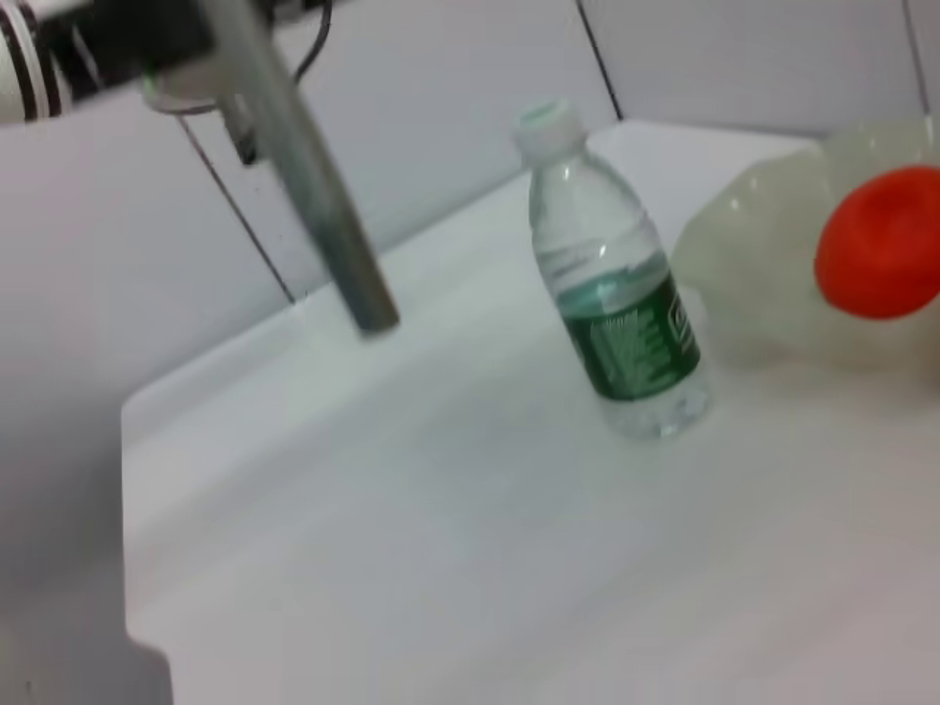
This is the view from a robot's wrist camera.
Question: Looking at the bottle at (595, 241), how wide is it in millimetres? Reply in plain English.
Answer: From the image, the width of the bottle at (595, 241) is estimated at 57 mm.

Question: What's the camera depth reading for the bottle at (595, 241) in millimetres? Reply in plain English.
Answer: Relative to the camera, the bottle at (595, 241) sits at a depth of 415 mm.

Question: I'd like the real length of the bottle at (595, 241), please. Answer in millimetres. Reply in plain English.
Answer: The length of the bottle at (595, 241) is about 178 mm.

